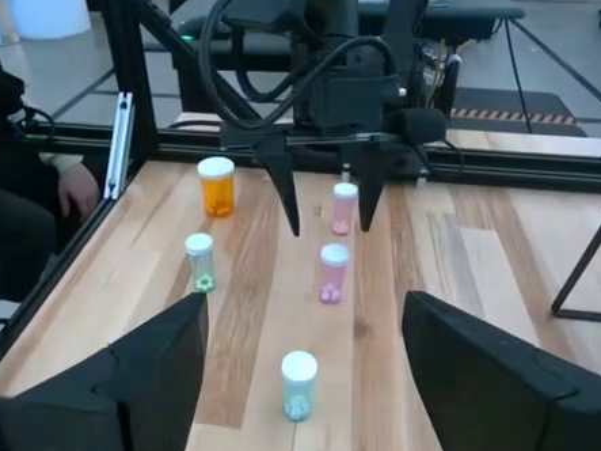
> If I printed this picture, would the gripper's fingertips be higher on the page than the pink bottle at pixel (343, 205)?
no
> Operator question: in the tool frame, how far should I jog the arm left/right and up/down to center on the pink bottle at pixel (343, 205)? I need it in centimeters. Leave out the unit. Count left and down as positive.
-7.9, 9.4
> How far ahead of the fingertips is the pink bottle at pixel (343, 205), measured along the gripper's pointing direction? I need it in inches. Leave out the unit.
15.7
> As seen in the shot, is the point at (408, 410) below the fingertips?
yes
